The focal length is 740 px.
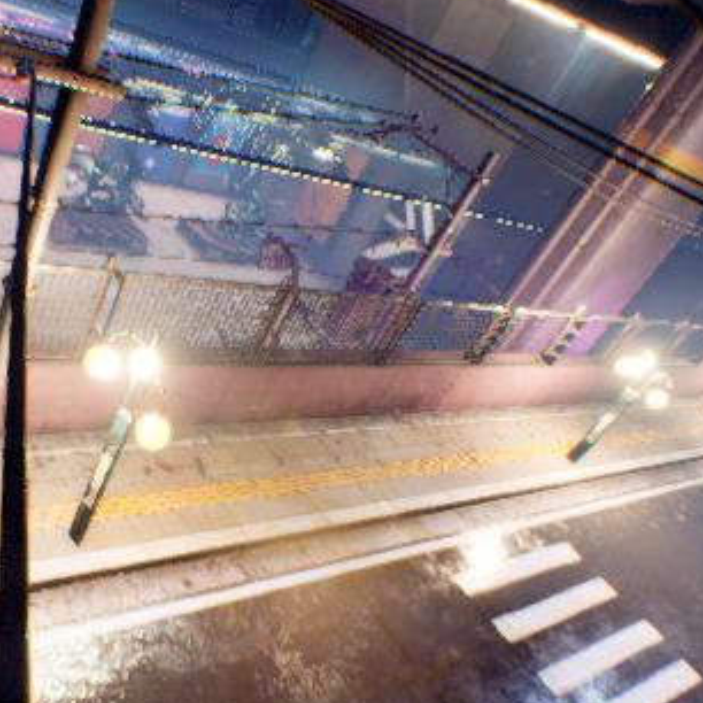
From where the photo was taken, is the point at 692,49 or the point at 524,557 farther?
the point at 692,49

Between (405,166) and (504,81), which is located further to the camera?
(405,166)

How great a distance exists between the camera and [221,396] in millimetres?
9617

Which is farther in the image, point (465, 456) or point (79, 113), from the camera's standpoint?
point (465, 456)

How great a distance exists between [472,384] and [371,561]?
17.1ft

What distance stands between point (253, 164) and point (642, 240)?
30.8ft

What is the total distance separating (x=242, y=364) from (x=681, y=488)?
38.8ft

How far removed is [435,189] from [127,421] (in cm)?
2729

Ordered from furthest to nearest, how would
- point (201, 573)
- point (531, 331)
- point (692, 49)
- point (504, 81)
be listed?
point (504, 81), point (531, 331), point (692, 49), point (201, 573)

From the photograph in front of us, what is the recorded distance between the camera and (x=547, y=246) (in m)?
18.1

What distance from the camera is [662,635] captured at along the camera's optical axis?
38.6 ft

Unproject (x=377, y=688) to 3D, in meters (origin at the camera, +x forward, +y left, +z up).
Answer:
(7.78, -0.27, -3.66)

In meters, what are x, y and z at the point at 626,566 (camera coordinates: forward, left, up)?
(13.04, -4.40, -3.66)

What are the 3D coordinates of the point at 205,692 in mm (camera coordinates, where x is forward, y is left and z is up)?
(6535, 1376, -3260)

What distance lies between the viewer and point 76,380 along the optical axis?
7.79 metres

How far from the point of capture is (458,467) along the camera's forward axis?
1250cm

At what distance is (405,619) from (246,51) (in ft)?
100

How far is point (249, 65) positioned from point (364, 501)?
28727 millimetres

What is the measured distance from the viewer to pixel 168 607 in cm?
715

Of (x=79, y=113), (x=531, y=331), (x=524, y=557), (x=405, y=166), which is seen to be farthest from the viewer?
(x=405, y=166)

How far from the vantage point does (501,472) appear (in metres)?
13.2

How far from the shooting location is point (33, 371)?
24.0 ft

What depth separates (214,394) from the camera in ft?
31.1
